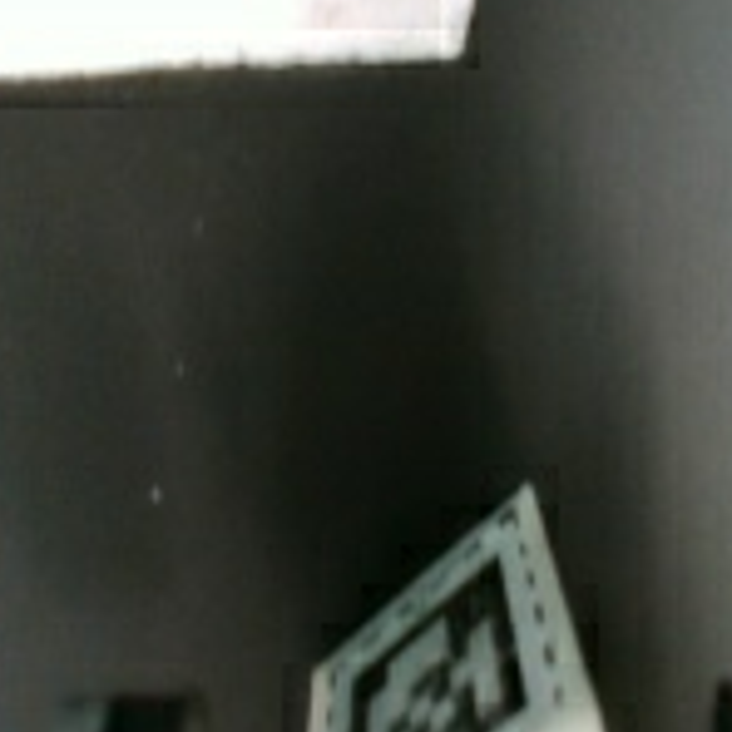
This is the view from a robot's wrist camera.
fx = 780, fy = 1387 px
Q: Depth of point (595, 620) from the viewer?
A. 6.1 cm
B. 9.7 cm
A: B
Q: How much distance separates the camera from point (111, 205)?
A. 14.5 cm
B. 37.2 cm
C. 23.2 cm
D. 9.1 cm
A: D
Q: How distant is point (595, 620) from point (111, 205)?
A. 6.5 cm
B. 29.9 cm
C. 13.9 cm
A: A
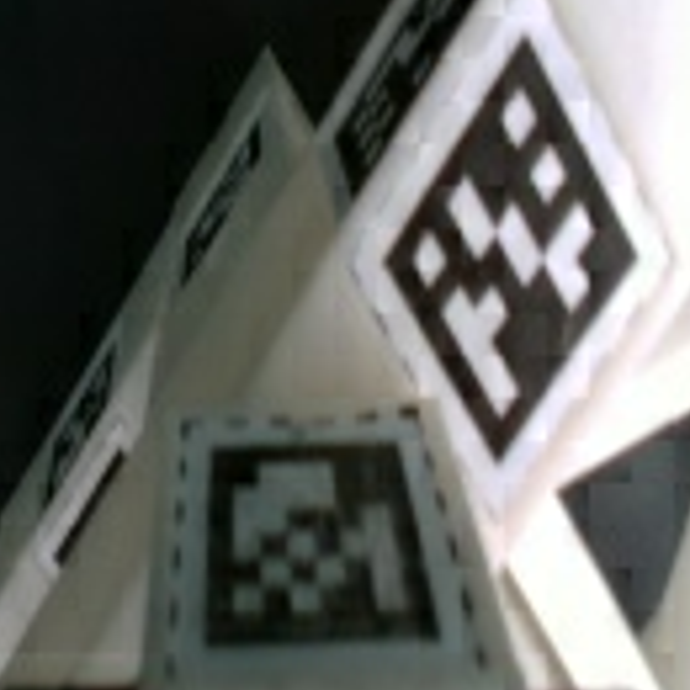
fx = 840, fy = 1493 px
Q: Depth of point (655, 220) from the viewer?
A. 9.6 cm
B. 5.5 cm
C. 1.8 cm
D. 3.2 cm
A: A
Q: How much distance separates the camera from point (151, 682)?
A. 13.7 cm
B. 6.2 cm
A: B
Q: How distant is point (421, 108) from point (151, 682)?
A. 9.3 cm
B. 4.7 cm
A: B
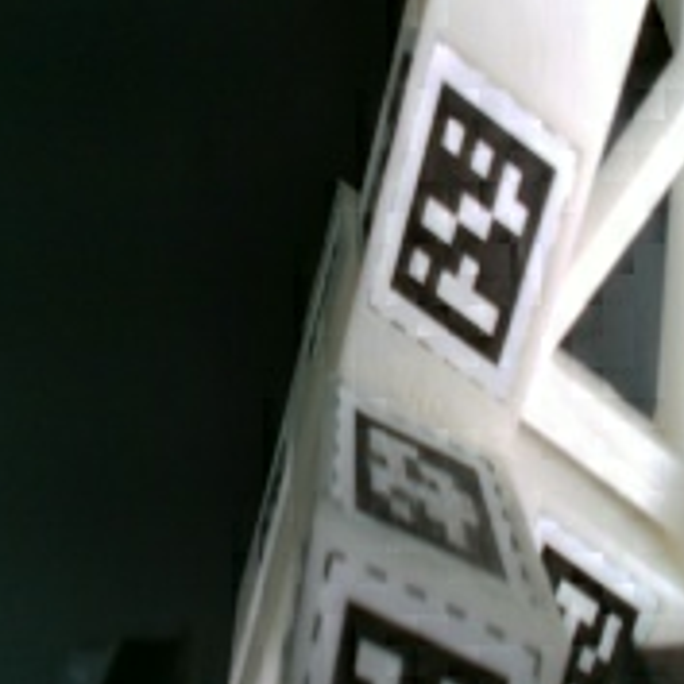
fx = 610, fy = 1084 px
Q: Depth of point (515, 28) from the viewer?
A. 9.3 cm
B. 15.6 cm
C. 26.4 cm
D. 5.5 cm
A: A
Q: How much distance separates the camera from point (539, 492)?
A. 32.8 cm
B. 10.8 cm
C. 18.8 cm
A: B
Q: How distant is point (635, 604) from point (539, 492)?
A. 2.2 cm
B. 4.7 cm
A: A
